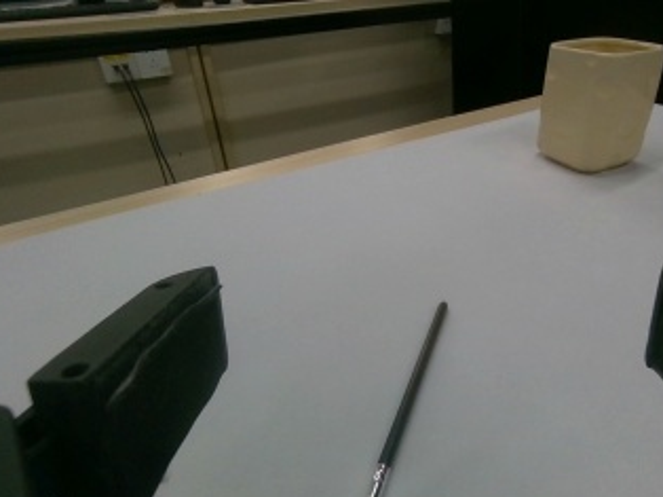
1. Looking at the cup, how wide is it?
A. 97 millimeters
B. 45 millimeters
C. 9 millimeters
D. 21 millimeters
A
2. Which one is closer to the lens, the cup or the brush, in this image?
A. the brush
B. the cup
A
